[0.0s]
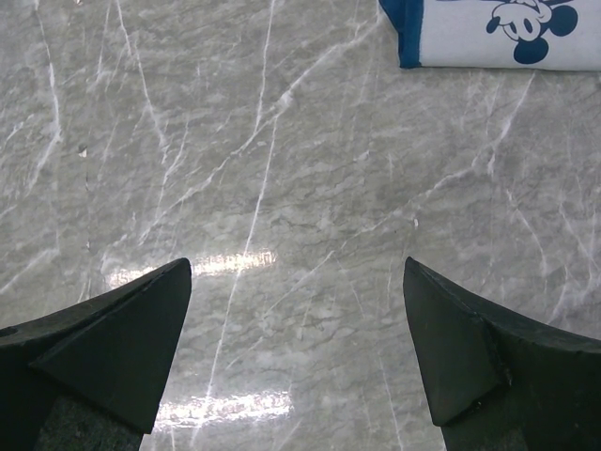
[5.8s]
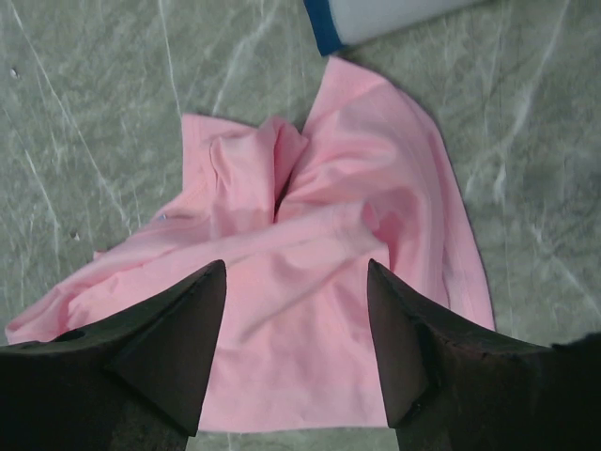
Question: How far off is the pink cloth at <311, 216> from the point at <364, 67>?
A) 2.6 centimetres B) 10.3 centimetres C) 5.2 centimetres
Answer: B

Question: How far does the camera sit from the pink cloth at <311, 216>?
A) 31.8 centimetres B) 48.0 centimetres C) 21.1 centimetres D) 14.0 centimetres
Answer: C

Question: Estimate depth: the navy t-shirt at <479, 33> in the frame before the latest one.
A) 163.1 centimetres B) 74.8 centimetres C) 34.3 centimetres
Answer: C

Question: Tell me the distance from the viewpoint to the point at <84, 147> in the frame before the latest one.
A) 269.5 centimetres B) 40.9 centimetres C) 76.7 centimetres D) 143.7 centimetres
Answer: B

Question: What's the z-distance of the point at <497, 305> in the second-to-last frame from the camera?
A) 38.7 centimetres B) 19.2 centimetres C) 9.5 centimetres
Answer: C

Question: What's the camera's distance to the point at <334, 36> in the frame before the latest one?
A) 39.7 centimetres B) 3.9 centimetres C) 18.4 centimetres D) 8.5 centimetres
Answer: A

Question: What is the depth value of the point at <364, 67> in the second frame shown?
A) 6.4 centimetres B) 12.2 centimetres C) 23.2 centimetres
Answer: C

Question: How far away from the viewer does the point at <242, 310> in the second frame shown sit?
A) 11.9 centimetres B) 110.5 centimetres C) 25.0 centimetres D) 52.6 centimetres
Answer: C

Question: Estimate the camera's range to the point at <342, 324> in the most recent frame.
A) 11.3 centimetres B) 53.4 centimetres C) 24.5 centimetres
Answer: C

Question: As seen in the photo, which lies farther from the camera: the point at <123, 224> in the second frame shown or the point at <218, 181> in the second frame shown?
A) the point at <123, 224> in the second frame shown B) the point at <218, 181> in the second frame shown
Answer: A

